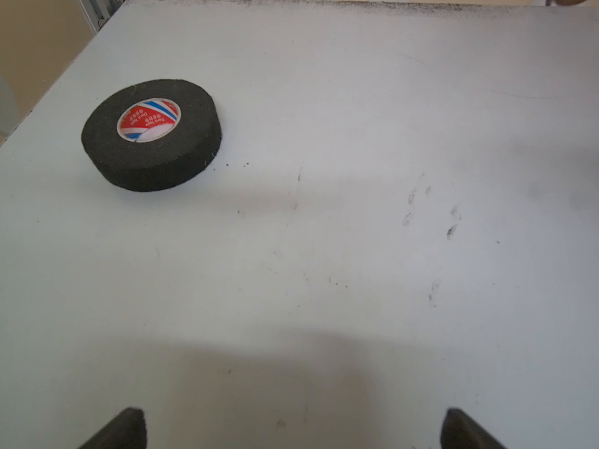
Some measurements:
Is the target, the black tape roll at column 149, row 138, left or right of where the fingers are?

Left, I think.

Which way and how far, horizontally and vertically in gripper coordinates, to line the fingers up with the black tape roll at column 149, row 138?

You'd move 93 mm left and 64 mm up.

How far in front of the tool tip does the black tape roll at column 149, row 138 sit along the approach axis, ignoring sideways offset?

About 144 mm.

